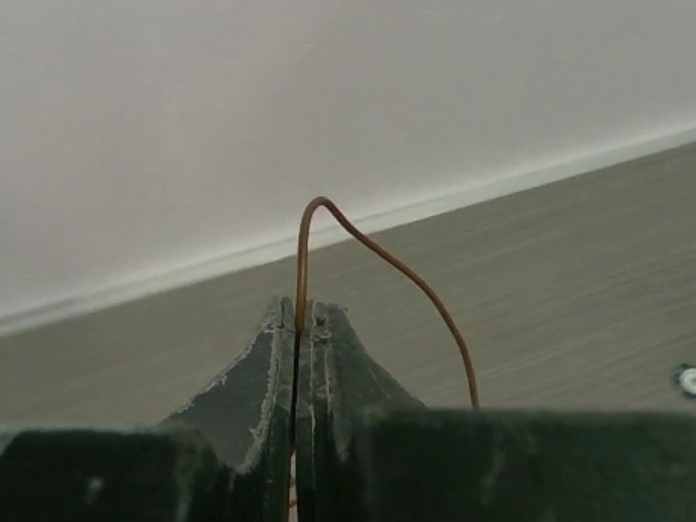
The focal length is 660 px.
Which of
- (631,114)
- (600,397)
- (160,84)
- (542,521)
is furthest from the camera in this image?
(631,114)

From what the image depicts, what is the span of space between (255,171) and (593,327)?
375 mm

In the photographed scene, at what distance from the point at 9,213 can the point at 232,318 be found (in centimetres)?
24.0

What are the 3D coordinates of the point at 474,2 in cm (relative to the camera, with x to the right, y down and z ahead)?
(11.9, -24.4, 61.5)

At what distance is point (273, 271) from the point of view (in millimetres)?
724

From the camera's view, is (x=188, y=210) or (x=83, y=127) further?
(x=188, y=210)

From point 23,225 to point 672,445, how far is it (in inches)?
26.91

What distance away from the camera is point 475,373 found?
0.64 metres

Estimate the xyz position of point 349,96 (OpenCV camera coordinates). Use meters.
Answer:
(0.001, -0.163, 0.647)

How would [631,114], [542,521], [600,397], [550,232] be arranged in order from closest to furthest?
[542,521] → [600,397] → [550,232] → [631,114]

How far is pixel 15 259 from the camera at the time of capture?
2.158 ft

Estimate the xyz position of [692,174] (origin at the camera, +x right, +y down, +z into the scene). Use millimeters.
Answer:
(412, -105, 800)

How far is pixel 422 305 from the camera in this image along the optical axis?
0.69 meters

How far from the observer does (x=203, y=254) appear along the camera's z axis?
73.7 centimetres

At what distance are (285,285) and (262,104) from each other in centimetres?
19.9

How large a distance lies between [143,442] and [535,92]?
29.64 inches

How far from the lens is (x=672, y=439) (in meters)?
0.04

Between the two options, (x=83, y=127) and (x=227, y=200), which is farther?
(x=227, y=200)

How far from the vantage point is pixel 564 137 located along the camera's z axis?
0.80 m

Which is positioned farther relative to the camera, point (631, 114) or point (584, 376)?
point (631, 114)

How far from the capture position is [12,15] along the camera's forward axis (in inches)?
19.06

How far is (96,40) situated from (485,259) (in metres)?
0.45

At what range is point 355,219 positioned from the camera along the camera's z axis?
2.528 feet
